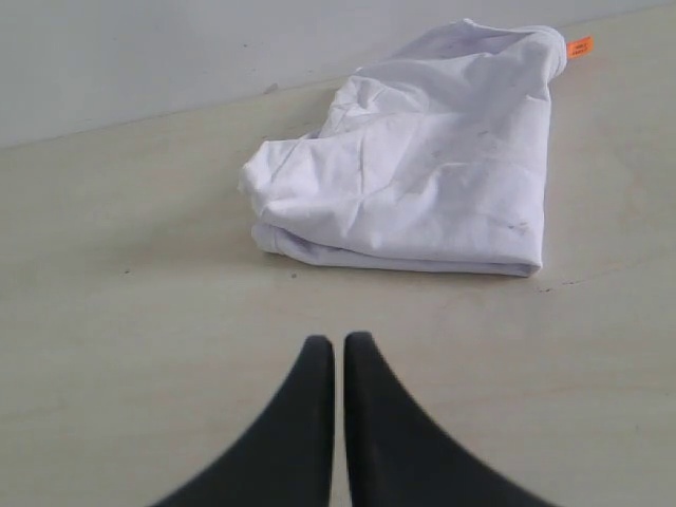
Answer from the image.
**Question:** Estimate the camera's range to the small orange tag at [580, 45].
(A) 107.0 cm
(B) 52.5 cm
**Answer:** B

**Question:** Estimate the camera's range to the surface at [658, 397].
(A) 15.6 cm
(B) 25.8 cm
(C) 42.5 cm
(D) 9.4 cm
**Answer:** B

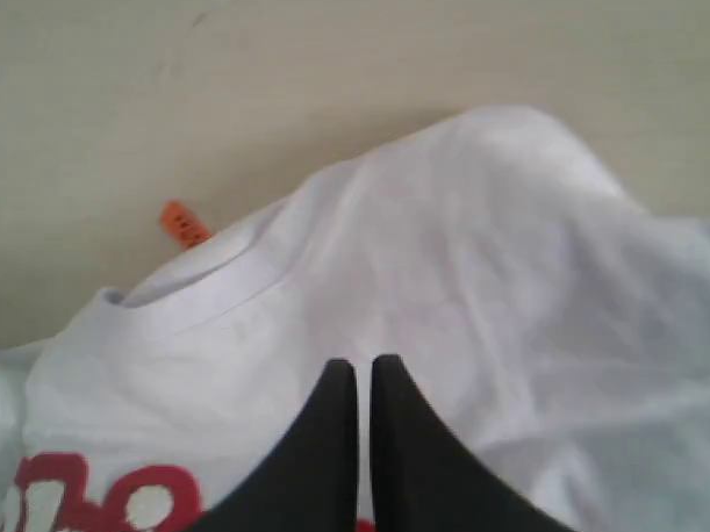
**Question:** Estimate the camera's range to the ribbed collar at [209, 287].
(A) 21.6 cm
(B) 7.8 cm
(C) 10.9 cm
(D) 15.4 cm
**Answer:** A

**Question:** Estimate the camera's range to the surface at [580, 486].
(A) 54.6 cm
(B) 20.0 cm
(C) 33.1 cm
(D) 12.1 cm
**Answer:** B

